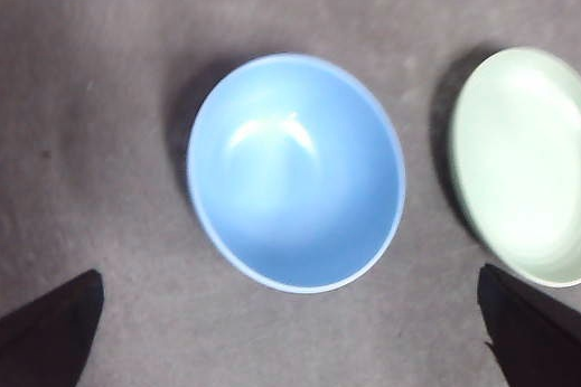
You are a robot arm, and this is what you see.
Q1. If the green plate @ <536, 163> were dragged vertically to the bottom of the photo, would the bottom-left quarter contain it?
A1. No

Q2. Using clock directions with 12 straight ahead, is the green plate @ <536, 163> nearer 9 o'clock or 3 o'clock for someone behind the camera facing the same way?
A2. 3 o'clock

